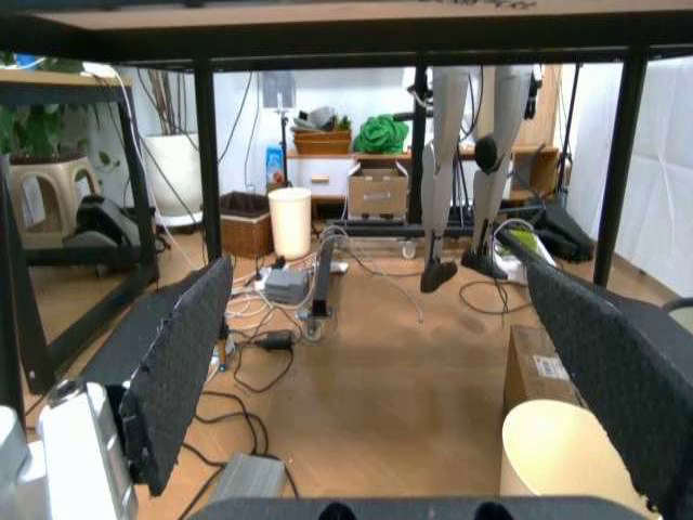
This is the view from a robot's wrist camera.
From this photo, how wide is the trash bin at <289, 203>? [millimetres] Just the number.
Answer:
212
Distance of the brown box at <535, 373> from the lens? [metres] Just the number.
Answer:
0.828
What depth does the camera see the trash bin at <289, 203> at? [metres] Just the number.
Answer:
1.911
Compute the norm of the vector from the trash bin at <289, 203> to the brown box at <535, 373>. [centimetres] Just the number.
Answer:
139.1
